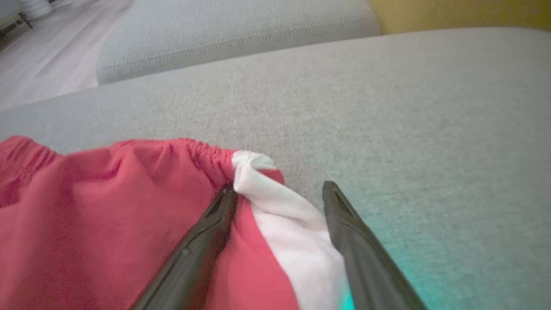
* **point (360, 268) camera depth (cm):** 6.6
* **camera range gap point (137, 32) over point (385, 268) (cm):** 32.7
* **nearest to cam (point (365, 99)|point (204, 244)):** point (204, 244)
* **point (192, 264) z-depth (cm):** 6.7
